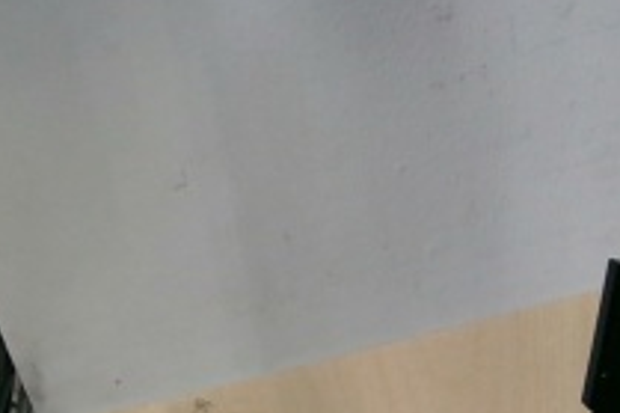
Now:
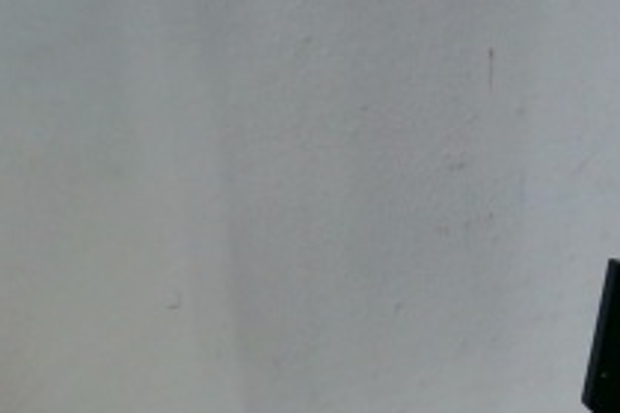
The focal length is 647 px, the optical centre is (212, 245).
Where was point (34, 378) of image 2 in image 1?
[49, 275]
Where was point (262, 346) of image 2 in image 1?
[271, 222]
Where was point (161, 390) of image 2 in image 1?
[175, 278]
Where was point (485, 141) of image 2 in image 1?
out of view
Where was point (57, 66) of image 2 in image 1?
out of view
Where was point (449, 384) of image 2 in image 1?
[461, 251]
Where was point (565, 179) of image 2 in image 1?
[554, 22]
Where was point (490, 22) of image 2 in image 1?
out of view
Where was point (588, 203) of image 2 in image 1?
[581, 46]
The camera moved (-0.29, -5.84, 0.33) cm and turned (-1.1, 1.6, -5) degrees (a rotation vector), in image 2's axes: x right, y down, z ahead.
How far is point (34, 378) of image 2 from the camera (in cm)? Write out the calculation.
In image 1: (49, 275)
Lens distortion: small
Without the rotation = (49, 275) rotated by (1.1, -1.6, 5) degrees = (28, 248)
Parallax in y = 248 - 378 = -130 px
Pixels from centre = 248 - 245 = 3 px
Depth = (focal length * move down - pixels from centre * move ahead) / parallax = (647 * (-5.84) - 3 * 0.33) / (-130) = (-3778.48 - 0.99) / (-130) = -3779.47 / (-130) = 29.1 cm
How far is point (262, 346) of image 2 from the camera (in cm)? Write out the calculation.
In image 1: (271, 222)
Lens distortion: small
Without the rotation = (271, 222) rotated by (1.1, -1.6, 5) degrees = (255, 214)
Parallax in y = 214 - 346 = -132 px
Pixels from centre = 214 - 245 = -31 px
Depth = (focal length * move down - pixels from centre * move ahead) / parallax = (647 * (-5.84) - (-31) * 0.33) / (-132) = (-3778.48 - (-10.23)) / (-132) = -3768.25 / (-132) = 28.5 cm
